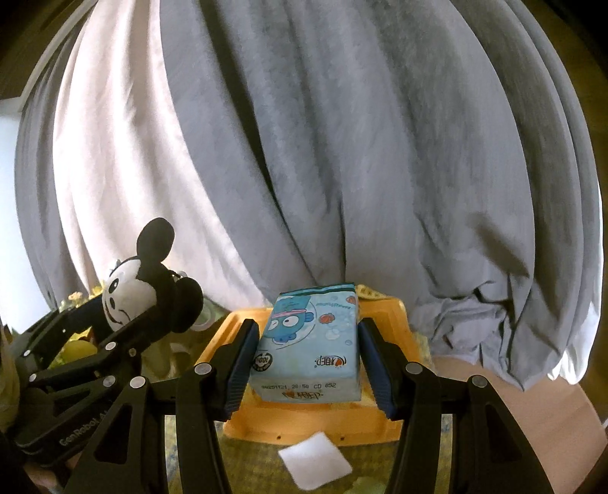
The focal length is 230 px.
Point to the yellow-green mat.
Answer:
[262,471]

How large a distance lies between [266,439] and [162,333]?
27.5 centimetres

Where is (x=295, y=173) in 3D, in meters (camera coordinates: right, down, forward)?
(-0.017, -0.122, 0.312)

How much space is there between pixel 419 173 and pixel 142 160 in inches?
19.30

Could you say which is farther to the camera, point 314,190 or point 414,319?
point 414,319

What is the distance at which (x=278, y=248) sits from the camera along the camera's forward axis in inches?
13.96

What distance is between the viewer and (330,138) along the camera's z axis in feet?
0.96

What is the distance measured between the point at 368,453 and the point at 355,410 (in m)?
0.10

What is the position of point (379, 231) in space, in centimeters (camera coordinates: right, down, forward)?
(10.1, -4.2, 31.9)

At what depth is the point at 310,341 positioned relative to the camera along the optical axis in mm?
109

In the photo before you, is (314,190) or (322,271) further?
(322,271)

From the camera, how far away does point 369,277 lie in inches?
14.21

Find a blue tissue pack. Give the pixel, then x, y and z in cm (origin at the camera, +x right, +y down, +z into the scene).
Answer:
(308, 342), at (0.0, 3.9, 10.8)

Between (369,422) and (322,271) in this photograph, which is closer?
(369,422)

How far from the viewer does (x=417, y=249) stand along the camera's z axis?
1.145 feet

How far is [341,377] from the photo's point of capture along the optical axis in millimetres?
90

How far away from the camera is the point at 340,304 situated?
0.422 ft

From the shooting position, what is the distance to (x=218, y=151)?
0.30 meters

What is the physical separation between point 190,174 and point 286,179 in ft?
0.73
